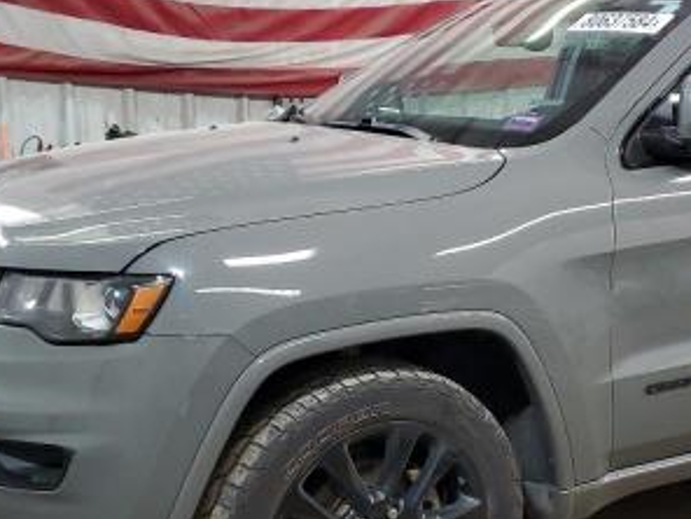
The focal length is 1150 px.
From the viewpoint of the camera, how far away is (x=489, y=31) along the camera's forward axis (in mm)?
3406

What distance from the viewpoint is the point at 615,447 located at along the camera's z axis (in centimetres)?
268

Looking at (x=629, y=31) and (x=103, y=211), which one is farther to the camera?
(x=629, y=31)

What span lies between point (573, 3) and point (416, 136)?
0.73 meters

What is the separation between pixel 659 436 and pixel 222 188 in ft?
3.95

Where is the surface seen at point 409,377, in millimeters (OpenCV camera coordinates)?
(136, 249, 2428)

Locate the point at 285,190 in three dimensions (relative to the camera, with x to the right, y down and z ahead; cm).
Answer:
(-12, -14, 242)

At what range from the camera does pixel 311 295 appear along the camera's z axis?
2.28m

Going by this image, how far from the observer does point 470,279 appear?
2420 mm

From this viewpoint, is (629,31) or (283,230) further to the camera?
(629,31)

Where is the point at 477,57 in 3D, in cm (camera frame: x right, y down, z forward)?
(38, -57, 327)

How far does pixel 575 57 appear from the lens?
2990 mm

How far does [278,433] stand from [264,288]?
29 centimetres

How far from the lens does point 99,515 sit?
2222 mm

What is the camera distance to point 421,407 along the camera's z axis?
242 cm

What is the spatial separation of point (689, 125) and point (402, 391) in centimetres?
89

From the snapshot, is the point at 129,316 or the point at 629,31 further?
the point at 629,31

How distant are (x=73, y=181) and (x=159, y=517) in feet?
2.67

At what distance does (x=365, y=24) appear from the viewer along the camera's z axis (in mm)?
6617

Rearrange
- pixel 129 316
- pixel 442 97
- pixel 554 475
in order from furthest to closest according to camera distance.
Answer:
1. pixel 442 97
2. pixel 554 475
3. pixel 129 316

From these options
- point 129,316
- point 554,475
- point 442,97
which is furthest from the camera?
point 442,97

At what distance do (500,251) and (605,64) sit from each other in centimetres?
70

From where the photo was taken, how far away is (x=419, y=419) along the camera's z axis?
2421 mm
